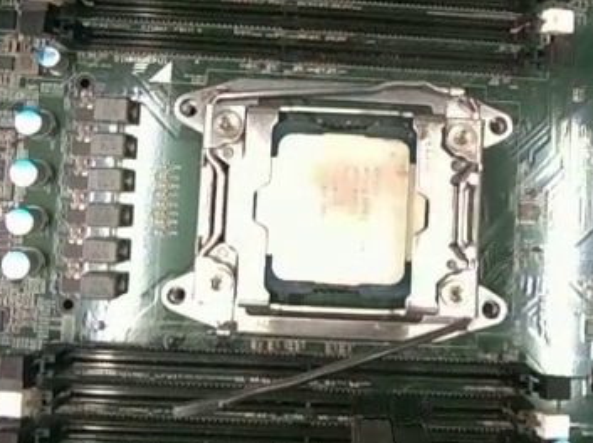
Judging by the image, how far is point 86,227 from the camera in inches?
8.02

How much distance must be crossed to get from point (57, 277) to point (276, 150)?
76mm

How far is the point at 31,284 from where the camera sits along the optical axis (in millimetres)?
207

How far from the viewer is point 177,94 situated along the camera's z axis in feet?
0.670

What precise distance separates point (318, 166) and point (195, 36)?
5.5 cm

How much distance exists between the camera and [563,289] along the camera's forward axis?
20.2 centimetres

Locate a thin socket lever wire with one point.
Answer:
(321,373)

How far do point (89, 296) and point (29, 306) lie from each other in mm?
21

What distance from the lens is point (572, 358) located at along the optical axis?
0.202 metres

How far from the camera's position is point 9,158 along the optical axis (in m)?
0.207

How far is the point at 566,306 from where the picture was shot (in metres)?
0.202

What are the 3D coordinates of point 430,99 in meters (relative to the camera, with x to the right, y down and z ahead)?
(0.041, -0.037, 0.200)

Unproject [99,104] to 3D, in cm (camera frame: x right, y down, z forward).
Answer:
(-5.8, -3.5, 19.9)

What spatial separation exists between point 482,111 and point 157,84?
10.1 centimetres

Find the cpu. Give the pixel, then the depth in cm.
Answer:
[340, 207], 19.5 cm

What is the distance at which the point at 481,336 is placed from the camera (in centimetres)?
20.3
